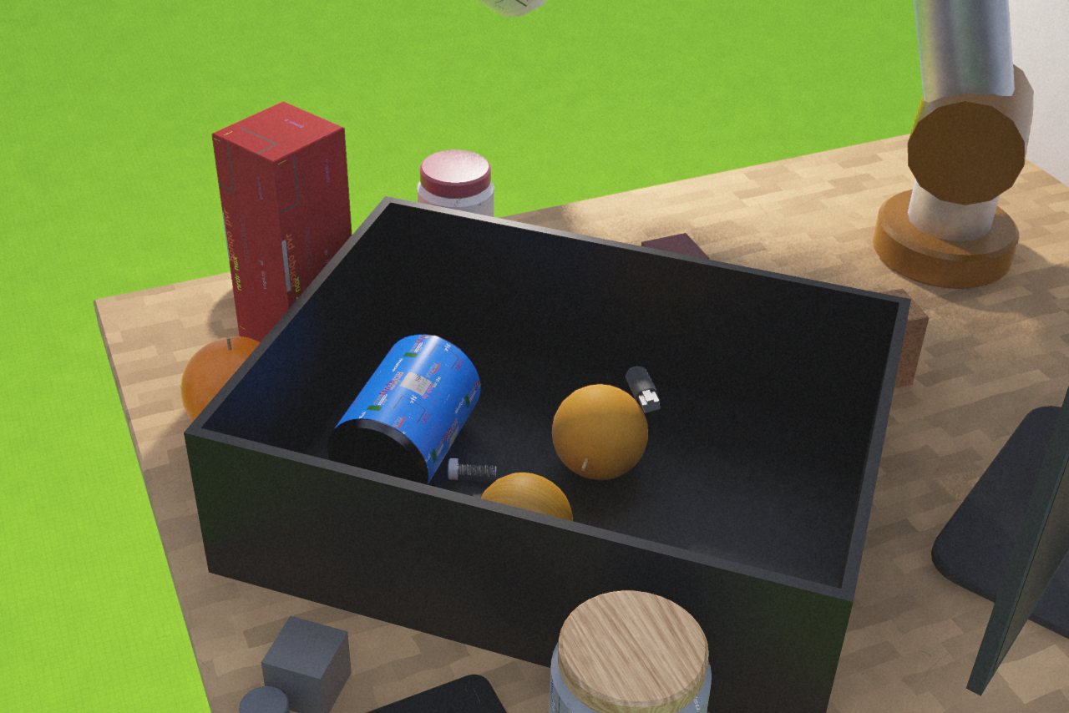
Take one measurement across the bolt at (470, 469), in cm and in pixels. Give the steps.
Actual size ~ 3.4 cm
Edge pixels: (448, 469), (496, 469)
Size in pixels = 496 - 448 = 48 px
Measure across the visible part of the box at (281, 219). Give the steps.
Actual size ~ 9.3 cm
Edge pixels: (225, 228), (350, 210)
Size in pixels = sqrt((350 - 225)**2 + (228 - 210)**2) = 126 px
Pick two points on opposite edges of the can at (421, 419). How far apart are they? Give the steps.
Actual size ~ 7.2 cm
Edge pixels: (364, 386), (454, 439)
Size in pixels = sqrt((454 - 364)**2 + (439 - 386)**2) = 104 px
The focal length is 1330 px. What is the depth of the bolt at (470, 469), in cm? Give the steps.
Distance from the camera = focal length * actual size / size in pixels = 1330 * 3.4 / 48 = 94.2 cm
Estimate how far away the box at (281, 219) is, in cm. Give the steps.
Distance from the camera = focal length * actual size / size in pixels = 1330 * 9.3 / 126 = 98.2 cm
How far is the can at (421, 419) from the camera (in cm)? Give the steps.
Distance from the camera = focal length * actual size / size in pixels = 1330 * 7.2 / 104 = 92.1 cm
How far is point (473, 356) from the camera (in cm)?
105.6
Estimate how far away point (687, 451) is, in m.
0.971
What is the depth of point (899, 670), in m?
0.817
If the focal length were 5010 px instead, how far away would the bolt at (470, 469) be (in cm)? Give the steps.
Distance from the camera = focal length * actual size / size in pixels = 5010 * 3.4 / 48 = 354.9 cm
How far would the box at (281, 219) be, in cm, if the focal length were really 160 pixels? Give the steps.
Distance from the camera = focal length * actual size / size in pixels = 160 * 9.3 / 126 = 11.8 cm
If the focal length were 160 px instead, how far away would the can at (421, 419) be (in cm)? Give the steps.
Distance from the camera = focal length * actual size / size in pixels = 160 * 7.2 / 104 = 11.1 cm
